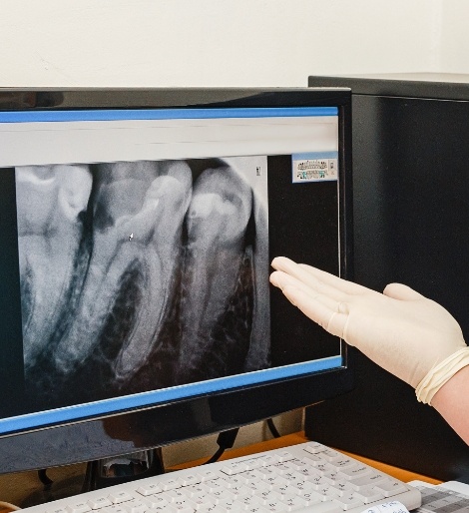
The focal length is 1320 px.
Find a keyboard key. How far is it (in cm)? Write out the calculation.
Location: (367, 480)
Opposite edges: (350, 484), (387, 476)
Apparent size = sqrt((387 - 350)**2 + (484 - 476)**2) = 38 px
Actual size ~ 3.0 cm
Depth = focal length * actual size / apparent size = 1320 * 3.0 / 38 = 104.2 cm
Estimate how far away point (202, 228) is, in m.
1.04
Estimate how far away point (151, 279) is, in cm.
101.8
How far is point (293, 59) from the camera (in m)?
1.31
